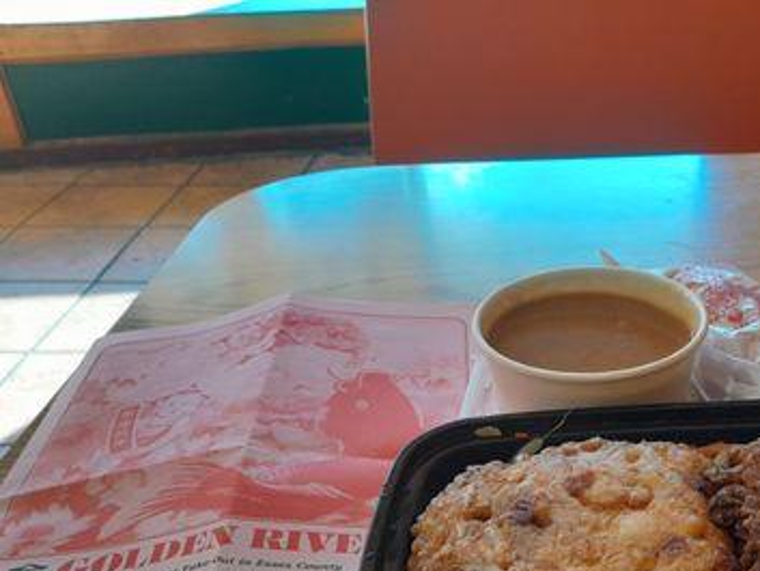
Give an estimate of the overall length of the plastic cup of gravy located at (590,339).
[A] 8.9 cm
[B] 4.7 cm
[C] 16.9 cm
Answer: [A] 8.9 cm
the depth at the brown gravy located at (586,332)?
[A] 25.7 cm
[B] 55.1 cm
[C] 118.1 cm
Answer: [B] 55.1 cm
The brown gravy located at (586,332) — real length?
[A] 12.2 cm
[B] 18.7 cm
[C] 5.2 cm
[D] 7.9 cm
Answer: [D] 7.9 cm
